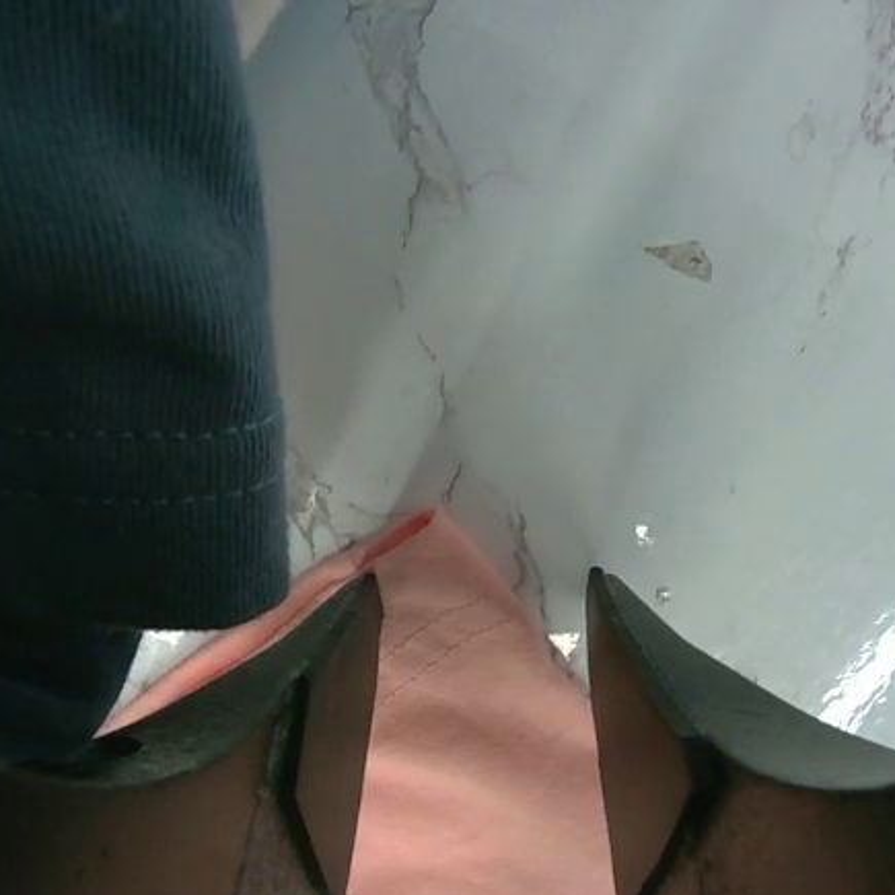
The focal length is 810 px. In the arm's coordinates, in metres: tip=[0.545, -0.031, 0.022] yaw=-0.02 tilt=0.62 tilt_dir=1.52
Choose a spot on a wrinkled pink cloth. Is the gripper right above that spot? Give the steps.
Wrinkled pink cloth: pixel (480, 883)
Where the gripper would land: (479, 587)
Offset right in the image ≈ -0.001 m
Offset up in the image ≈ -0.071 m
Image right, in the arm's axes = (cos(yaw), sin(yaw)) = (cos(-0.02), sin(-0.02)) = (1.000, -0.020)
Image up, in the arm's axes = (-sin(yaw), cos(yaw)) = (0.020, 1.000)
Move = offset right * image right + offset up * image up = -0.001 * (1.000, -0.020) + (-0.071) * (0.020, 1.000) = (-0.002, -0.071) m
Goal = tip + move = (0.545, -0.031) + (-0.002, -0.071) = (0.543, -0.102) m
Length of the move = sqrt((-0.002)^2 + (-0.071)^2) = 0.071 m
Lined up (within 0.02 m)? 0.071 >= 0.02, so no
